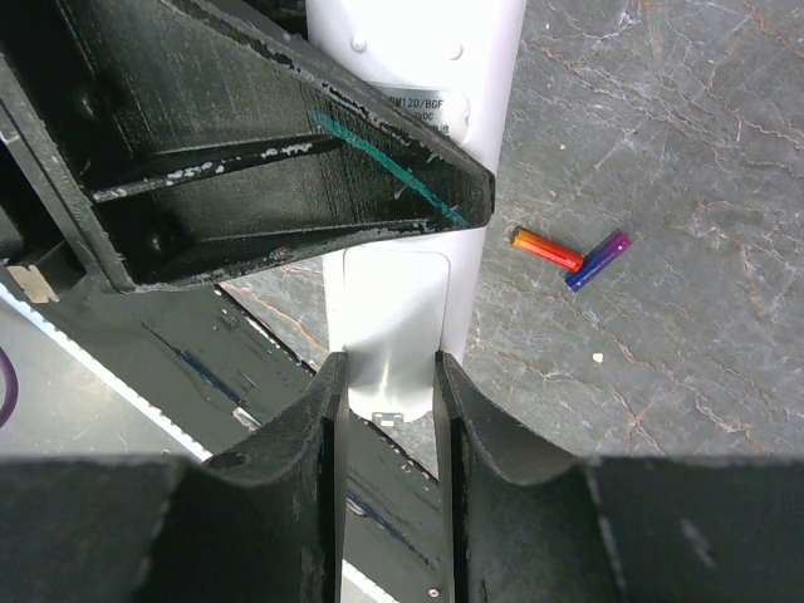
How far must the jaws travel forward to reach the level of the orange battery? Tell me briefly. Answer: Approx. 13.1cm.
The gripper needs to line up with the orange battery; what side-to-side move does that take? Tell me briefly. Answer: Just about 7.7cm right.
